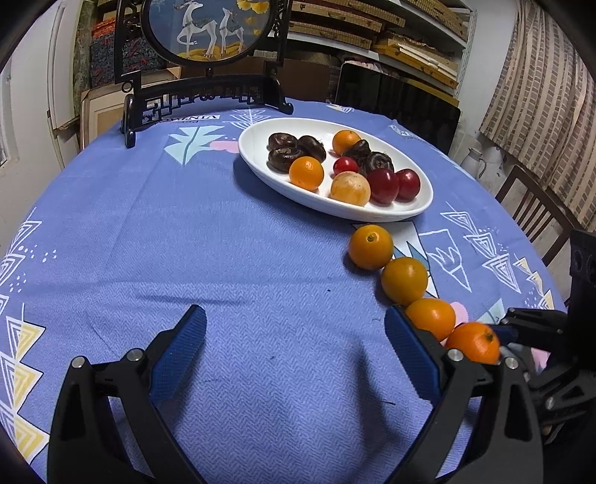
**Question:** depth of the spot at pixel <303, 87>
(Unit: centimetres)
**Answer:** Looks like 104.7 cm.

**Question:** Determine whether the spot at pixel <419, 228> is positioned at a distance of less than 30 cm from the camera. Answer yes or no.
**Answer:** Yes

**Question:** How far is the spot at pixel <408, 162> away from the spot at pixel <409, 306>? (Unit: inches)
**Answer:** About 10.1 in.

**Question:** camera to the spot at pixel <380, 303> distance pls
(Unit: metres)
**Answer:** About 0.160 m from the camera.

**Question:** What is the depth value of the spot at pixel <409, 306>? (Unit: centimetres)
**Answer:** Depth: 14.0 cm.

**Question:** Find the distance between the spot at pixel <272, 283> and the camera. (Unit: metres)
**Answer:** It's roughly 0.159 m from the lens.

